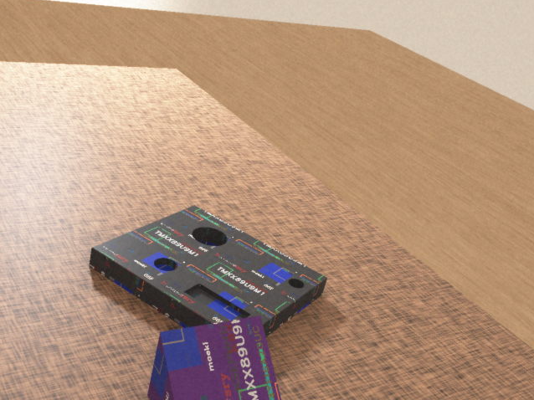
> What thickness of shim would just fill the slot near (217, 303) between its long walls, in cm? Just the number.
2.0
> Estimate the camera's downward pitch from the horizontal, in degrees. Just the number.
25
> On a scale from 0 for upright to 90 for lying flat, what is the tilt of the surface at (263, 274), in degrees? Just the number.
90
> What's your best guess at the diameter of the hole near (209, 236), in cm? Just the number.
3.4
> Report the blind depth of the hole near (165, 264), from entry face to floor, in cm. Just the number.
0.7
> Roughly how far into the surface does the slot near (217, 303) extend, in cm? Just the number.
0.4
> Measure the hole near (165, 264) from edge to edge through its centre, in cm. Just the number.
2.0
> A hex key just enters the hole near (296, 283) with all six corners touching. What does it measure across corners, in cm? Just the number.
1.5
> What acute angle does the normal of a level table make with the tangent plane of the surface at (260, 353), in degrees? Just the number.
51
